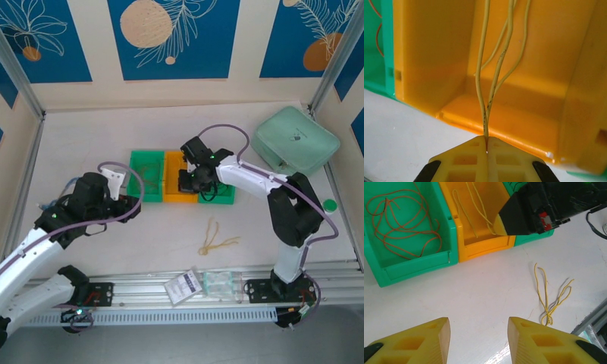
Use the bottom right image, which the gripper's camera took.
- In a straight line, how far is the green bin at (x=406, y=271) from the fingertips? Answer in a sentence.
- Measured from the fingertips, the green bin at (x=406, y=271) is 172 mm away.
